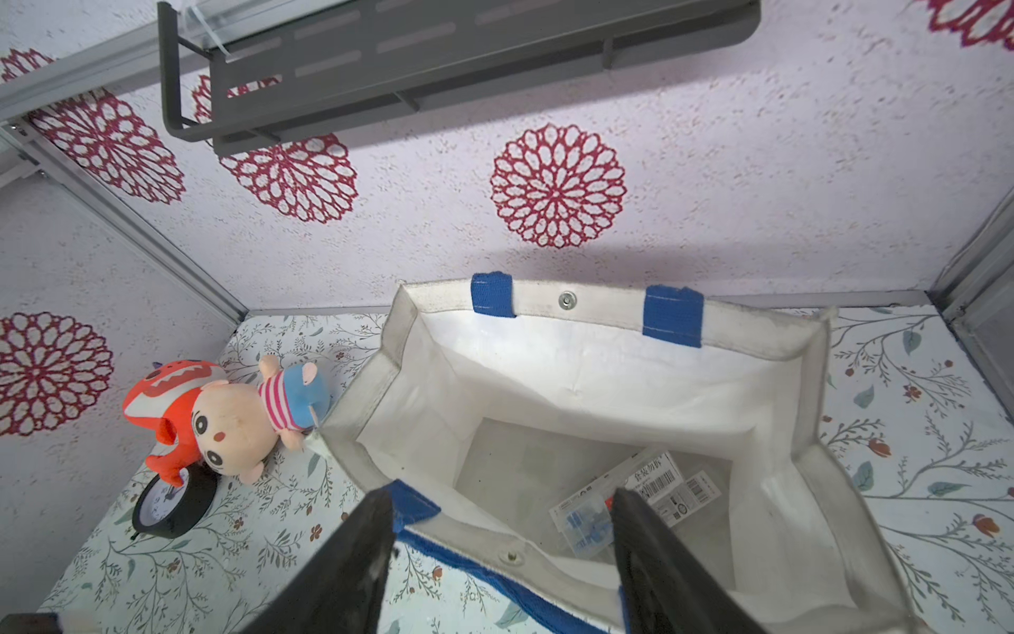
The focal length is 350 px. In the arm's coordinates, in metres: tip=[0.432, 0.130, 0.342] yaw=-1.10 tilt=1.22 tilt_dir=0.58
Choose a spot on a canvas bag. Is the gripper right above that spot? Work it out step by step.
Canvas bag: at (515, 381)
Going straight down, the gripper lands at: (565, 575)
Error right in the image ≈ -0.043 m
Error up in the image ≈ 0.155 m
Image right, in the arm's axes = (cos(yaw), sin(yaw)) = (cos(-1.10), sin(-1.10)) = (0.454, -0.891)
Image up, in the arm's axes = (-sin(yaw), cos(yaw)) = (0.891, 0.454)
Move = error right * image right + error up * image up = -0.043 * (0.454, -0.891) + 0.155 * (0.891, 0.454) = (0.119, 0.109) m
Goal = tip + move = (0.432, 0.130) + (0.119, 0.109) = (0.551, 0.239) m
Length of the move = sqrt(0.119^2 + 0.109^2) = 0.161 m
Lined up (within 0.02 m)? 0.161 >= 0.02, so no
